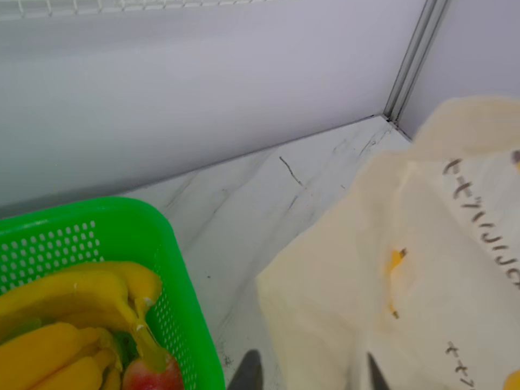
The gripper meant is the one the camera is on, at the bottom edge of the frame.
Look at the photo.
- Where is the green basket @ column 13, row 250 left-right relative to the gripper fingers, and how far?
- Left by 28.4 centimeters.
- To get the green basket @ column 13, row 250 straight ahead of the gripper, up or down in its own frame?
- Down.
